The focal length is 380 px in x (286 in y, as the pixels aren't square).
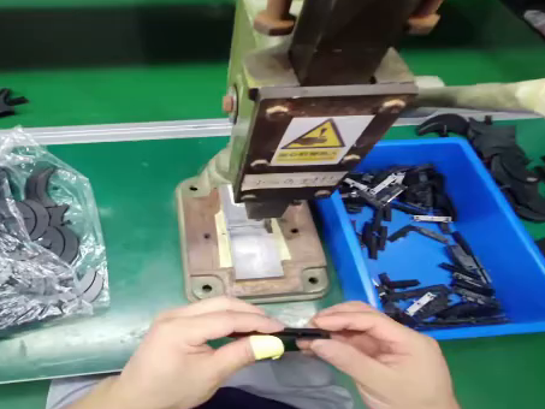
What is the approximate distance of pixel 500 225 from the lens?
47.7cm

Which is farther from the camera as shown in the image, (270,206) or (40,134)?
(40,134)

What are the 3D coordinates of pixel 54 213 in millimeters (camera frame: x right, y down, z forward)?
(-281, 16, 445)

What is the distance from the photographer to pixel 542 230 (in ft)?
1.830

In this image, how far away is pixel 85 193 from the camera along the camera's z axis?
0.465m

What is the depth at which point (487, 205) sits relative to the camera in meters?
0.494

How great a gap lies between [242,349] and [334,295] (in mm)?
220

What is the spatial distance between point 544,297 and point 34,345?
539mm

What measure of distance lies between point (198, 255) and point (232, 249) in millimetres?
43

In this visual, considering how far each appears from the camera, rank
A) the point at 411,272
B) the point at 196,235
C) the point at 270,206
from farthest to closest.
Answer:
the point at 411,272
the point at 196,235
the point at 270,206

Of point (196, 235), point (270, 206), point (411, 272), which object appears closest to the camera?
point (270, 206)

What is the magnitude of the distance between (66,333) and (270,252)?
0.827 ft

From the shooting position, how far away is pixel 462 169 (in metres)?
0.522

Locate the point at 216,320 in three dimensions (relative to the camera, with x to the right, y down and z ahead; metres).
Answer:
(-0.039, 0.105, 0.249)

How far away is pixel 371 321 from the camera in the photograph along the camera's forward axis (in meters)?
0.284

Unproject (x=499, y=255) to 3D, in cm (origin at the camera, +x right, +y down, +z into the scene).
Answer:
(25.5, 7.9, 48.2)

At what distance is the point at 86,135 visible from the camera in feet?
1.519

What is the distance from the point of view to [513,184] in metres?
0.590

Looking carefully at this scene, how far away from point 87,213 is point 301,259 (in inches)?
10.90

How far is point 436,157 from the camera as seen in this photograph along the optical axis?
0.556 metres

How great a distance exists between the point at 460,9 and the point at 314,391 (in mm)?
925

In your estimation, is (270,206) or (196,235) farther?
(196,235)

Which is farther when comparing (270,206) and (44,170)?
(44,170)
